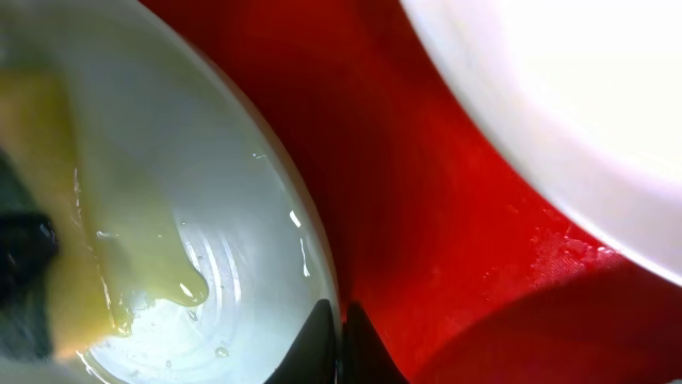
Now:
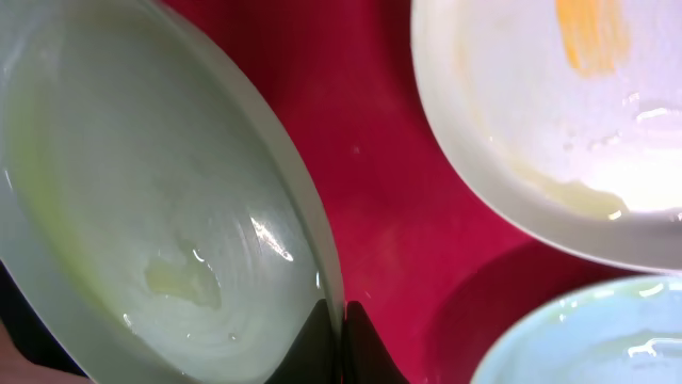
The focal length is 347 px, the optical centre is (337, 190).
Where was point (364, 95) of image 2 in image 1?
out of view
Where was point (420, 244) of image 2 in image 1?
[374, 267]
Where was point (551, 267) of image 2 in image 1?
[640, 320]
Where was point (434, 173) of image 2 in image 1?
[400, 121]
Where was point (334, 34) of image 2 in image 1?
out of view
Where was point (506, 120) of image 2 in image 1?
out of view
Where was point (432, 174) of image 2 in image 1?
[396, 123]
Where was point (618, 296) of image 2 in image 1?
out of view
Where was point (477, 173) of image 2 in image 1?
[506, 106]
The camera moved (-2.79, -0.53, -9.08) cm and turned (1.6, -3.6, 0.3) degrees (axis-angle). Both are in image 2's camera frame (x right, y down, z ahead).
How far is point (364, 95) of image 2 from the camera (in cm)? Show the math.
In image 1: out of view, so can't triangulate
Depth by eye ≈ 17.0 cm
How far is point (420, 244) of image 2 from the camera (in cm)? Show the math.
In image 1: (374, 267)
Lens distortion: small
Without the rotation = (374, 267) rotated by (-1.6, 3.6, -0.3) degrees = (397, 278)
Parallax in y = 278 − 244 = 34 px
Pixels from centre = 278 − 190 = 88 px
Depth = (focal length × move down − pixels from centre × move ahead) ÷ parallax = (347 × (-0.53) − 88 × (-9.08)) ÷ 34 = (-183.91 − (-799.04)) ÷ 34 = 615.13 ÷ 34 = 18.1 cm
